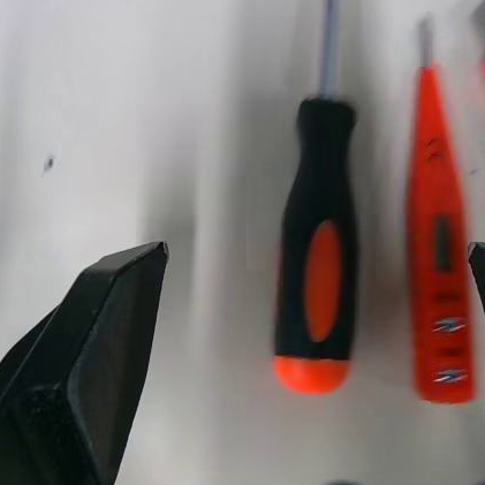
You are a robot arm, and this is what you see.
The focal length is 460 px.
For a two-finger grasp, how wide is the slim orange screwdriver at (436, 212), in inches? ~0.6 inches
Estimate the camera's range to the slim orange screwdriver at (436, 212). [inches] ~5.1 inches
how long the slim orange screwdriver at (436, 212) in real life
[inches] ~4.5 inches
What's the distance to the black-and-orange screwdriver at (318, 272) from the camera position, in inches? ~4.8 inches
